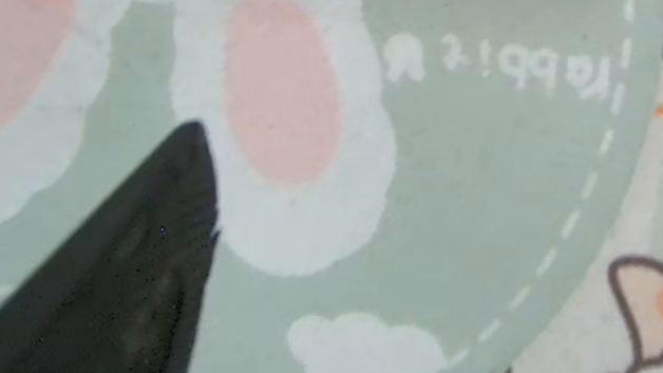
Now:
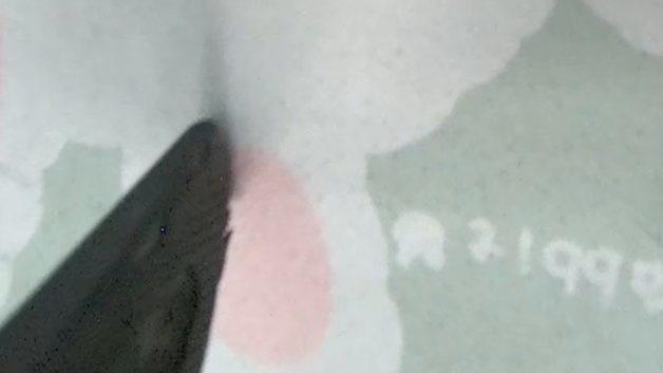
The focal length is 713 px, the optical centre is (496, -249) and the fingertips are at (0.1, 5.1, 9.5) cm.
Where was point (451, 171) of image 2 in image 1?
out of view
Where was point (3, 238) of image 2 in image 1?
[79, 91]
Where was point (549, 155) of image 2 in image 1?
out of view
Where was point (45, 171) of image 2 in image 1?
[114, 29]
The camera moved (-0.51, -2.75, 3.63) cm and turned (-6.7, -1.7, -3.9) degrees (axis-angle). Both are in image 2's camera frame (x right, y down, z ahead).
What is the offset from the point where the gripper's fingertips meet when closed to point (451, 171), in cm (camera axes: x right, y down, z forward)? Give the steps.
In image 1: out of view, so can't triangulate
Depth: about 9.6 cm
Right of the camera: about -0.6 cm
Down from the camera: about 5.3 cm
Offset = (right, down, depth) - fingertips = (-0.6, 5.3, 9.6) - (0.1, 5.1, 9.5) = (-0.7, 0.2, 0.1) cm
Is that point where the fingertips would close? yes
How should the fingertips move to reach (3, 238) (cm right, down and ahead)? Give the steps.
In image 1: (79, 91)
Lens distortion: small
Without the rotation = (79, 91) rotated by (6.7, 1.7, 3.9) degrees = (106, -37)
Parallax in y = -37 - 238 = -275 px
Pixels from centre = -37 - (-249) = 212 px
Depth = (focal length * move down - pixels from centre * move ahead) / parallax = (713 * (-2.75) - 212 * 3.63) / (-275) = (-1960.75 - 769.56) / (-275) = -2730.31 / (-275) = 9.9 cm
Right of the camera: about -6.9 cm
Down from the camera: about 6.3 cm
Offset = (right, down, depth) - fingertips = (-6.9, 6.3, 9.9) - (0.1, 5.1, 9.5) = (-7.0, 1.2, 0.4) cm
Is that point where the fingertips would close? no
